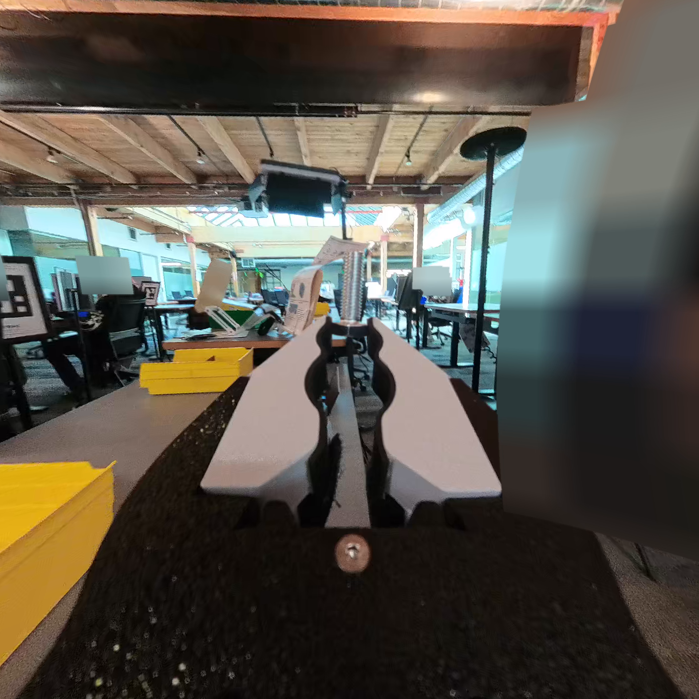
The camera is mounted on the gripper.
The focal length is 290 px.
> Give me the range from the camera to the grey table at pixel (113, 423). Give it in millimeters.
About 703 millimetres.
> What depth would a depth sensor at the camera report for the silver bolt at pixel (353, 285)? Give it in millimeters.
About 131 millimetres.
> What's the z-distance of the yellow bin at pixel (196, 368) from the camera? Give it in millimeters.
About 876 millimetres.
